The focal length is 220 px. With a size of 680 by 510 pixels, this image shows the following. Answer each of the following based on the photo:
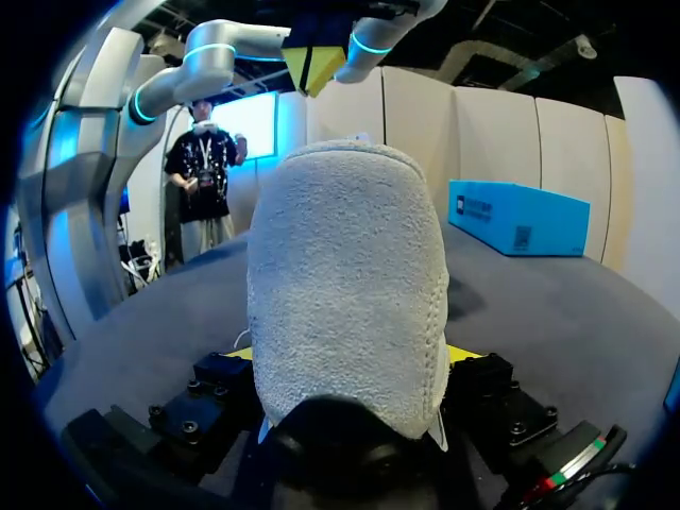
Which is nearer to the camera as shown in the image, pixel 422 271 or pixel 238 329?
pixel 422 271

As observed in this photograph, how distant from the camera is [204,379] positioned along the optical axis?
0.198ft

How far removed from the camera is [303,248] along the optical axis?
62 millimetres

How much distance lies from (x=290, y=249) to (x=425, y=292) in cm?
4.1

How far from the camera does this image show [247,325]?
190 mm

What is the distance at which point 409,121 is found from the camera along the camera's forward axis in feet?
4.748

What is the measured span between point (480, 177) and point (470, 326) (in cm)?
193.1

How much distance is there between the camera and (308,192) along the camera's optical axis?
0.204 ft

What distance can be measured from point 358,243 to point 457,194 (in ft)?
2.117

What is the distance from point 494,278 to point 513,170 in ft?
6.108

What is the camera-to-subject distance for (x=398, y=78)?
1.299 meters

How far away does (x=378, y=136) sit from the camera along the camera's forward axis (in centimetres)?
147.2

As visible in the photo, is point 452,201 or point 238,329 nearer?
point 238,329

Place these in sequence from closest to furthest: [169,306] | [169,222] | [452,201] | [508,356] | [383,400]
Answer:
[383,400], [508,356], [169,306], [452,201], [169,222]

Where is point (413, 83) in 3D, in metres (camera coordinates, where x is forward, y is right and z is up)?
(1.339, 0.478, 1.441)

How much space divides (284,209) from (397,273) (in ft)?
0.124

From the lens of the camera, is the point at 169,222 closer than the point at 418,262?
No

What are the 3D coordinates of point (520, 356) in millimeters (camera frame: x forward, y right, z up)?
(133, 135, -78)

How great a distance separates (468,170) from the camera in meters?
1.670

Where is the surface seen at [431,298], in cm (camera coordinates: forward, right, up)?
(6.2, 2.2, -1.1)

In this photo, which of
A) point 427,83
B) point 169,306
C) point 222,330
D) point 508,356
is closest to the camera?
point 508,356

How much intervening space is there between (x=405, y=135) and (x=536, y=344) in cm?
170.6

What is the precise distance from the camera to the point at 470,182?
506mm
